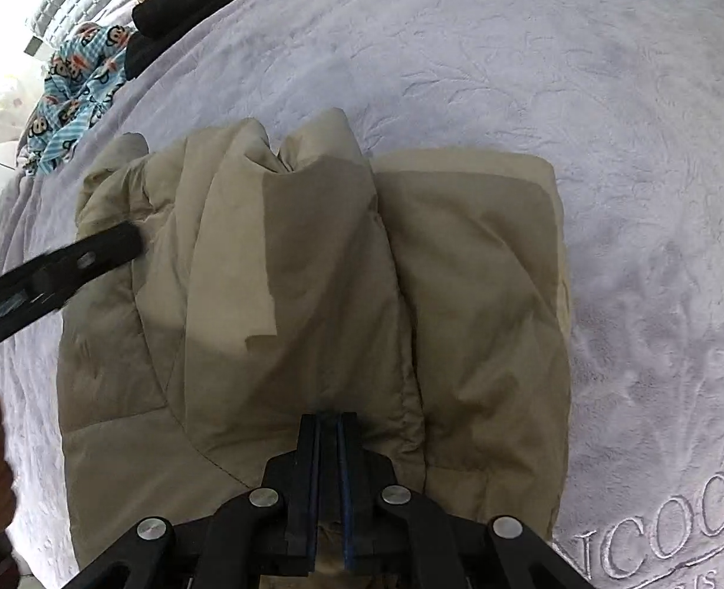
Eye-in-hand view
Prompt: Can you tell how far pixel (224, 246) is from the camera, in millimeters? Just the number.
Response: 111

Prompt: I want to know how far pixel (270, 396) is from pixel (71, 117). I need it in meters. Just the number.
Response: 0.847

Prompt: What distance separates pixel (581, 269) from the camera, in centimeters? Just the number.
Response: 14.3

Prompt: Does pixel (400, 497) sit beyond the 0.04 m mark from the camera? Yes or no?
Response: Yes.

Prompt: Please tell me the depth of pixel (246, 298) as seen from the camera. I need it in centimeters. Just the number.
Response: 10.5

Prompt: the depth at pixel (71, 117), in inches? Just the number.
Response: 20.9

